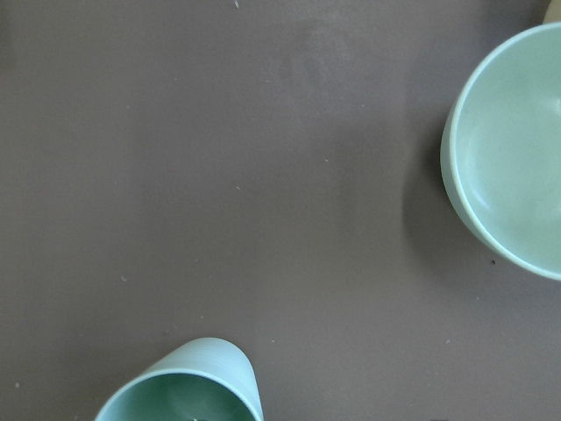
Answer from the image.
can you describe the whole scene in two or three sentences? a dark grey-brown surface fills most of the view, with small light specks scattered over it. a pale green bowl is cut off by the right edge, and a similar pale green cup is cut off at the bottom left. a bit of something beige peeks in at the top right corner.
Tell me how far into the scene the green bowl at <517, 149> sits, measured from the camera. 256 mm
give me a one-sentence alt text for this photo a pale green bowl and a matching cup, both partly out of frame, on a dark speckled surface.
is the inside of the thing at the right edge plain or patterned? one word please plain
